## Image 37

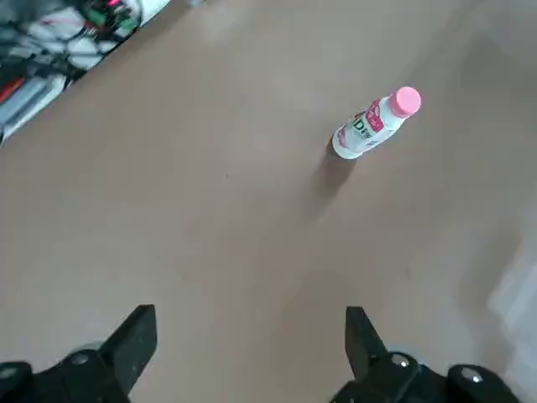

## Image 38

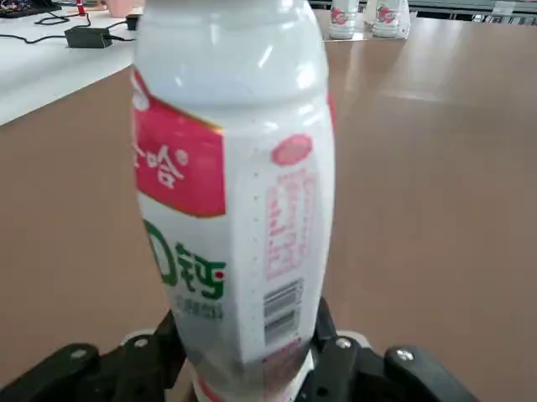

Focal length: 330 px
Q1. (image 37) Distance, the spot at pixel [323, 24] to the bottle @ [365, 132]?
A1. 294 mm.

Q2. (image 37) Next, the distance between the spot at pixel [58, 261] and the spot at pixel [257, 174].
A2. 357 mm.

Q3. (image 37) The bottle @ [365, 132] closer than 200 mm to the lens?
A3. No.

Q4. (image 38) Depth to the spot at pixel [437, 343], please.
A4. 193 mm.

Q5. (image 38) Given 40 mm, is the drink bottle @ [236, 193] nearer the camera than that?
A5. No.

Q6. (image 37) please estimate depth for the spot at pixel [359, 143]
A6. 558 mm.

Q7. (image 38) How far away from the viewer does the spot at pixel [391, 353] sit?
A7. 100 mm.

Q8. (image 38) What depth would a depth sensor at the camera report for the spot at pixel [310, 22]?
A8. 69 mm.

